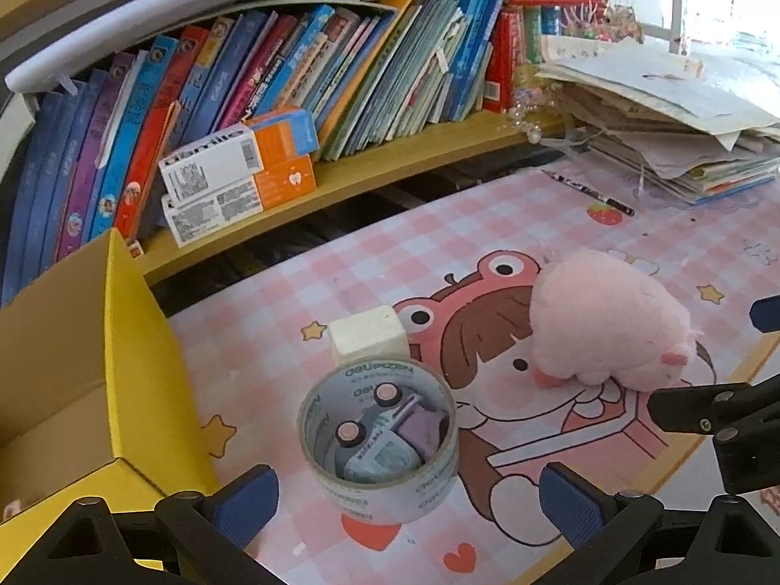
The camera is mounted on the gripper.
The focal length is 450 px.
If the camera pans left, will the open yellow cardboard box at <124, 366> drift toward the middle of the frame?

Yes.

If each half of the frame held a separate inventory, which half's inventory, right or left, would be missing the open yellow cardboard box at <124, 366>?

Right.

